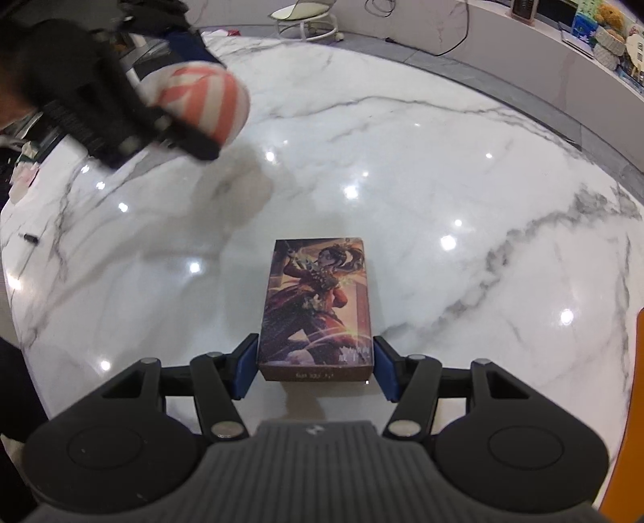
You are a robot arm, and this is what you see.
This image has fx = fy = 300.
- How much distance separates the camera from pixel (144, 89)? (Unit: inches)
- Roughly 4.7 in.
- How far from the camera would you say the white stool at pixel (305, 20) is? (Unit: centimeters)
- Roughly 95.5 cm.
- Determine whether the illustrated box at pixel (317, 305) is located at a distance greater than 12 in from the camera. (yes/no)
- No.
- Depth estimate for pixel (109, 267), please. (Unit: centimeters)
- Roughly 23.9 cm.
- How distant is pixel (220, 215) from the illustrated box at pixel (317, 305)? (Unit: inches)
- Roughly 5.8 in.
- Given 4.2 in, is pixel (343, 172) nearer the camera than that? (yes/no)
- No.
